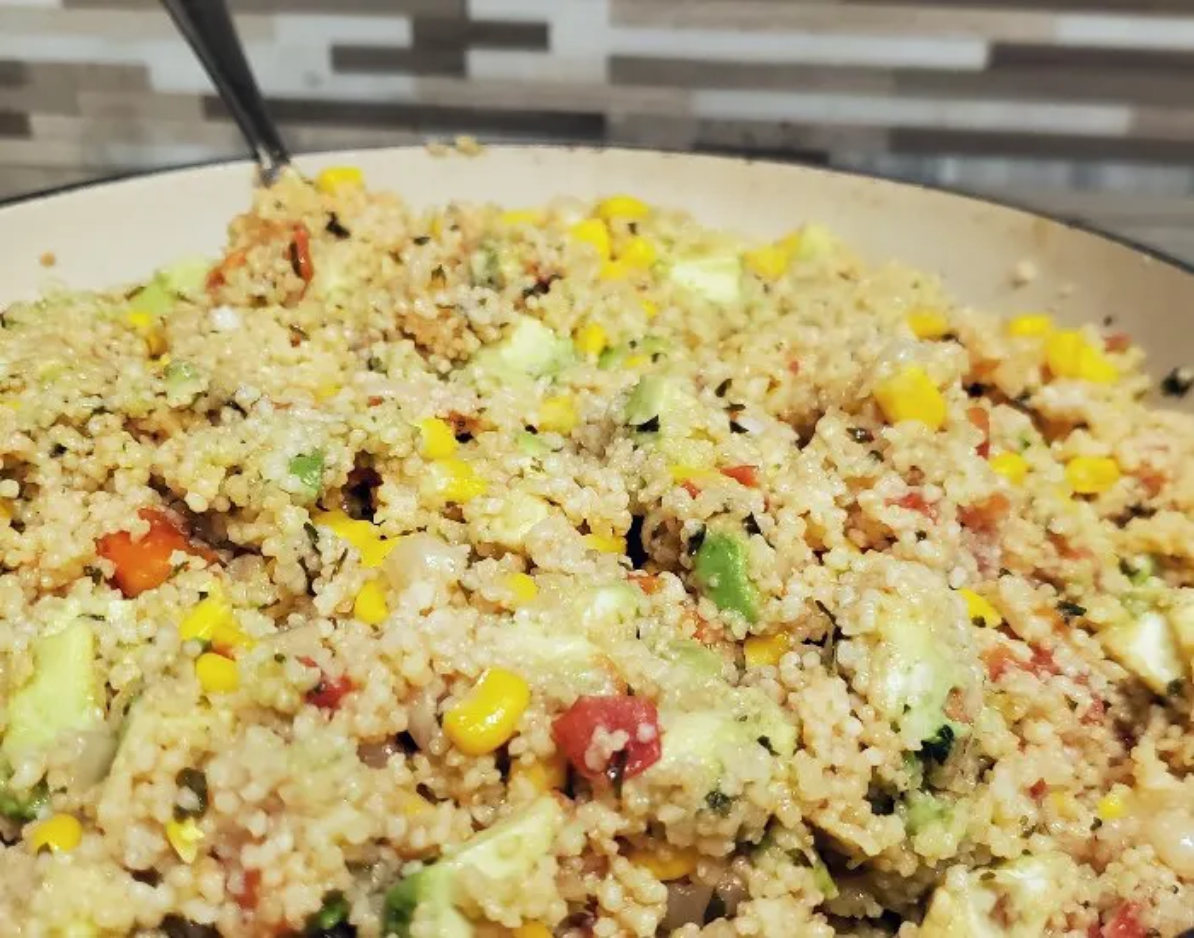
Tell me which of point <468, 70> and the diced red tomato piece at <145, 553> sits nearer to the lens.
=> The diced red tomato piece at <145, 553> is nearer.
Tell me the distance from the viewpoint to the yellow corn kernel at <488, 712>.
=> The camera is 0.197 metres from the yellow corn kernel at <488, 712>.
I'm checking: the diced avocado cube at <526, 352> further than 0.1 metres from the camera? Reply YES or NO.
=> YES
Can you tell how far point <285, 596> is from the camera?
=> It's 0.214 metres away.
